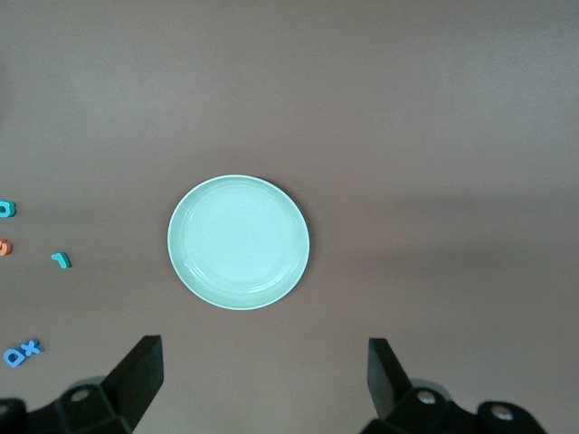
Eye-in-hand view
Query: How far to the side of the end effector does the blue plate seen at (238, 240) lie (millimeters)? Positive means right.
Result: -63
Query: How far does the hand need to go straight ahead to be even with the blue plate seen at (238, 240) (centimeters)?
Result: 34.6
